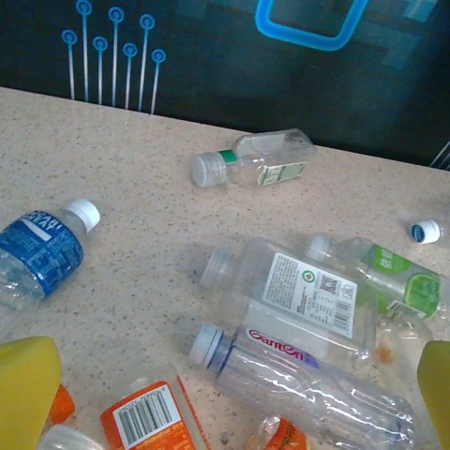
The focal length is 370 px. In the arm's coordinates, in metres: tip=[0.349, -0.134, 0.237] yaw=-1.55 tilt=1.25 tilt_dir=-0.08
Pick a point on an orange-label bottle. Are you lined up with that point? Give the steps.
Orange-label bottle: pixel (154, 417)
Spot straight below the gripper: below the image
Error right in the image ~ -0.006 m
Error up in the image ~ 0.028 m
Image right, in the arm's axes = (cos(yaw), sin(yaw)) = (cos(-1.55), sin(-1.55)) = (0.021, -1.000)
Image up, in the arm's axes = (-sin(yaw), cos(yaw)) = (1.000, 0.021)
Move = error right * image right + error up * image up = -0.006 * (0.021, -1.000) + 0.028 * (1.000, 0.021) = (0.028, 0.007) m
Target = tip + move = (0.349, -0.134) + (0.028, 0.007) = (0.377, -0.127) m
Distance to move = sqrt(0.028**2 + 0.007**2) = 0.029 m
Lined up (within 0.02 m)? 0.029 >= 0.02, so no
